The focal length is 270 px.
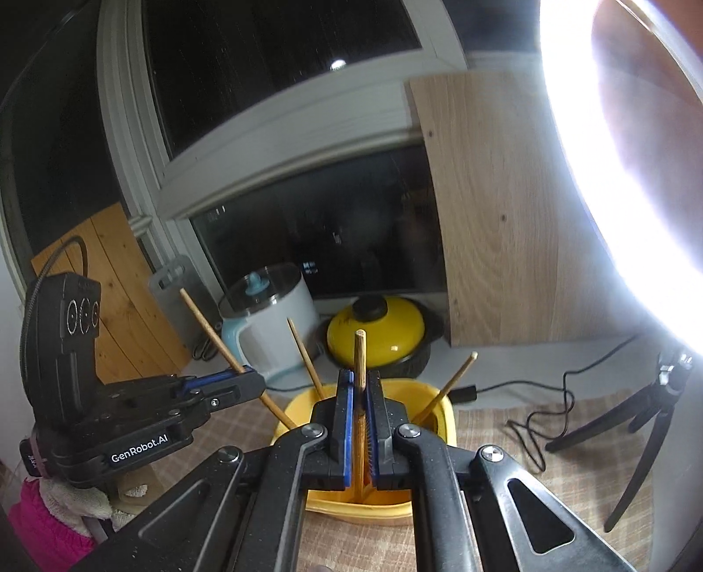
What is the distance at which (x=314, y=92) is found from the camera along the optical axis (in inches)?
12.34

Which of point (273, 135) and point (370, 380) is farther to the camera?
point (273, 135)

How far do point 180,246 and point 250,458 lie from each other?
710 mm

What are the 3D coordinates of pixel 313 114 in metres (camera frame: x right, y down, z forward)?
(-0.062, -0.292, 0.336)

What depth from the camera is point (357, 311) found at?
0.383 meters

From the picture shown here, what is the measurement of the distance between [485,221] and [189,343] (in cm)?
71.4

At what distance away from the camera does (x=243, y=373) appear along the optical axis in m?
0.165

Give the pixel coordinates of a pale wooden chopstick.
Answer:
[359,357]

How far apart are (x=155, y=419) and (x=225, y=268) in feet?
2.141

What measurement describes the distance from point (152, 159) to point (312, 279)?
1.718ft

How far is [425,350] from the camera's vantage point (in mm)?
365

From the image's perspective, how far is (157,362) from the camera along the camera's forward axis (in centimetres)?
52.0

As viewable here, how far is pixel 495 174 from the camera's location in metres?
0.284

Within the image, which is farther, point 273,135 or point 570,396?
point 273,135

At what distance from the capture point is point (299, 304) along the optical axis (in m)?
0.451

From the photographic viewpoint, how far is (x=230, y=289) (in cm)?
50.5

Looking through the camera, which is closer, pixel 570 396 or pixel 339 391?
pixel 339 391

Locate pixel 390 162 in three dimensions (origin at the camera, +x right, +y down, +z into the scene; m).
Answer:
(0.061, -0.242, 0.409)
